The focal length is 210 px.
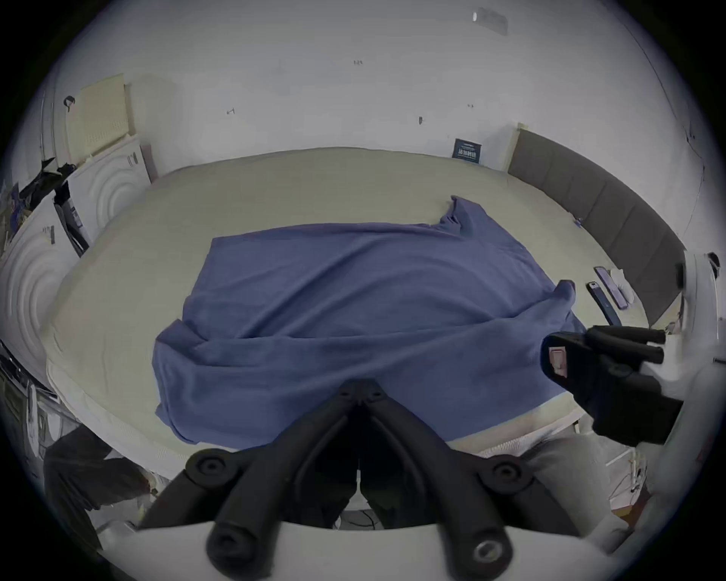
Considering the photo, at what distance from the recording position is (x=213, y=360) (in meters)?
0.192

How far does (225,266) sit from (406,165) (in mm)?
735

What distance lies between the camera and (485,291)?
28.4 cm

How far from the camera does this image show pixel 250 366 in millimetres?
194

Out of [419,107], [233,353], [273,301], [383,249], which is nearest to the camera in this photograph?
[233,353]

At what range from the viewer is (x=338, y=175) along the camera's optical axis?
23.04 inches

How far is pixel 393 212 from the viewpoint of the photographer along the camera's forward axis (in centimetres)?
43.6

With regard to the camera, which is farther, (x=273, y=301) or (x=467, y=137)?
(x=467, y=137)

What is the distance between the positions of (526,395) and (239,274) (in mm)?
411

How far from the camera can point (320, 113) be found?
0.790 meters

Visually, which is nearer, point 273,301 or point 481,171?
point 273,301

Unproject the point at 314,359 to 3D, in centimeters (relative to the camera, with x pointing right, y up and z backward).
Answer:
(-4.9, -6.9, -20.5)

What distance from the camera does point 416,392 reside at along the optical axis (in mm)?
188

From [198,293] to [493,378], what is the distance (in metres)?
0.400

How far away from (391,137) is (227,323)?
1116 millimetres

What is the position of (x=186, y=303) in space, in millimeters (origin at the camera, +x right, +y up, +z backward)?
(-255, -18, -240)

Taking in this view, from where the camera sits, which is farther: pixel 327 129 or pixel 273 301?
pixel 327 129

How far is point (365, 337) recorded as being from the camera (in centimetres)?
22.3

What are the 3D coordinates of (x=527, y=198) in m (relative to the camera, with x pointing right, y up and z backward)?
(0.655, 0.370, -0.640)

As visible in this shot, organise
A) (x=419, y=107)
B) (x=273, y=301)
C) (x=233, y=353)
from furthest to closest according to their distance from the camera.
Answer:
(x=419, y=107) → (x=273, y=301) → (x=233, y=353)

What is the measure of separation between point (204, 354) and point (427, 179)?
0.727 m

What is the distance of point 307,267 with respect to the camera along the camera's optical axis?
11.57 inches
